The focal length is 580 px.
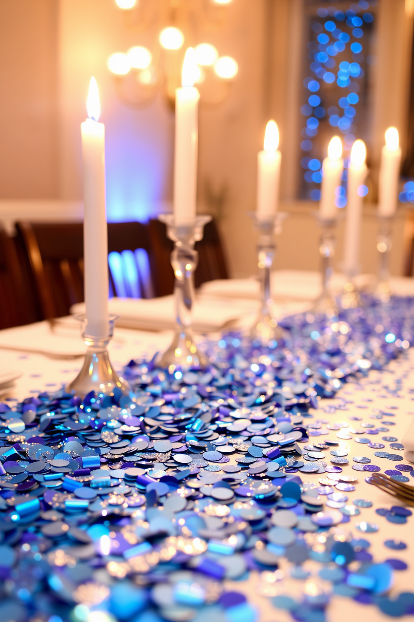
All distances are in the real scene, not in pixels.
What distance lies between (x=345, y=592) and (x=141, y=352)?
0.70m

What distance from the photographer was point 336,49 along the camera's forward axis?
172 inches

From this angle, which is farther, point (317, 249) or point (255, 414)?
point (317, 249)

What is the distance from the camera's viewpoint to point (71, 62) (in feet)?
10.3

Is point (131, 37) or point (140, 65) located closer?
point (140, 65)

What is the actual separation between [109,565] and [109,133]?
11.5ft

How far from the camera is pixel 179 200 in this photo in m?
0.84

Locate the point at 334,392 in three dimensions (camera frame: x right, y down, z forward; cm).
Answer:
(18, 11, 81)

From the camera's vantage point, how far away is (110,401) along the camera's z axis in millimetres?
688

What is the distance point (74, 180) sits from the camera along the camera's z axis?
324 centimetres

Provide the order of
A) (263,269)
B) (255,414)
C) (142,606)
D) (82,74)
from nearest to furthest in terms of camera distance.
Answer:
(142,606)
(255,414)
(263,269)
(82,74)

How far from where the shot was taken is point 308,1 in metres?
4.39

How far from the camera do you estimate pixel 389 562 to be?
1.30ft

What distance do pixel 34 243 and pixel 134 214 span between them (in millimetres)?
2399

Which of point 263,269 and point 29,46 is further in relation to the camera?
point 29,46

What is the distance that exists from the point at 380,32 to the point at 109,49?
6.33 ft

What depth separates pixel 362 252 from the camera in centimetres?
409

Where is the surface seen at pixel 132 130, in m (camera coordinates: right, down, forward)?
(-0.48, -1.18, 3.81)

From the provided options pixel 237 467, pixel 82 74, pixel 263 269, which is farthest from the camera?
pixel 82 74

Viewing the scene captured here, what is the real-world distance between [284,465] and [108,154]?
10.9 ft

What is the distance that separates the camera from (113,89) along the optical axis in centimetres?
355

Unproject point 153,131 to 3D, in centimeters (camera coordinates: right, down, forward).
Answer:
(-37, -123, 400)

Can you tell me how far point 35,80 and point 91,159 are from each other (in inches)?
103
